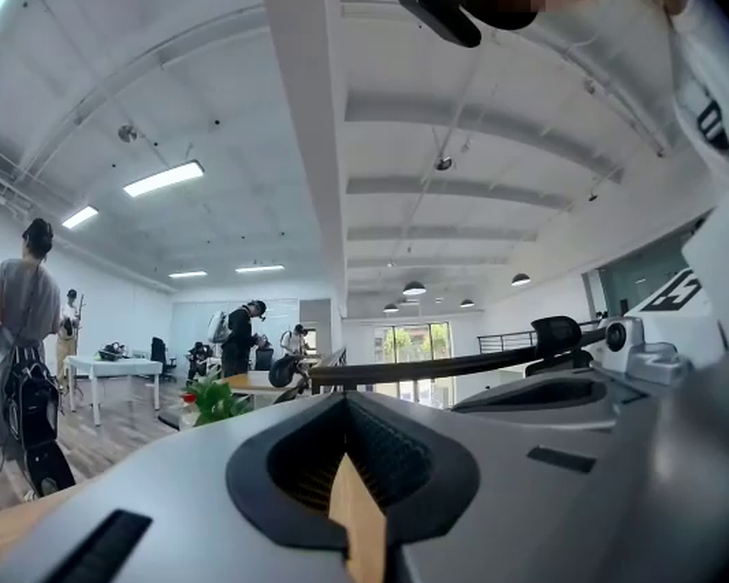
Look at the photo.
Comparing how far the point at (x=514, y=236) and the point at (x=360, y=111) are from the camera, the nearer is the point at (x=360, y=111).
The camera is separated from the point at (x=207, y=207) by 3.1 metres.
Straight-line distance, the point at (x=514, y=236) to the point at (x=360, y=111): 5.4 metres.
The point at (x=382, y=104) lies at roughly 2.0 metres from the camera.
